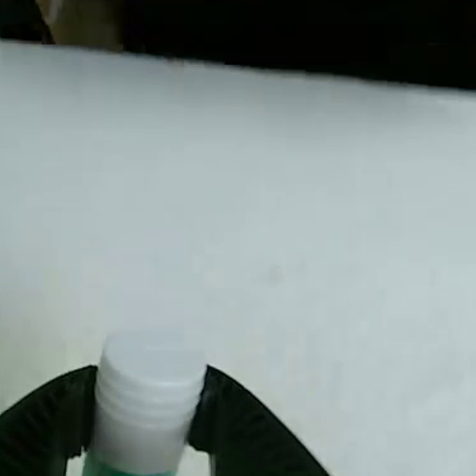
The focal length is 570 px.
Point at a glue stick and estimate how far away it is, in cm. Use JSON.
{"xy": [150, 377], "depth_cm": 12.0}
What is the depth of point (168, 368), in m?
0.124
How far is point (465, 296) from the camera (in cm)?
34.9
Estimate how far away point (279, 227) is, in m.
0.382
